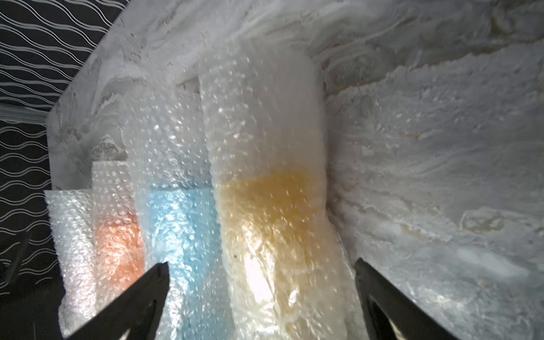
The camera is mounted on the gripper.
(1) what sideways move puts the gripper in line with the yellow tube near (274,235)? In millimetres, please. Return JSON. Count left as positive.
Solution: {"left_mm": -5}
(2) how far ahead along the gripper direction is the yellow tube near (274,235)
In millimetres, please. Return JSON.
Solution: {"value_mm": 31}
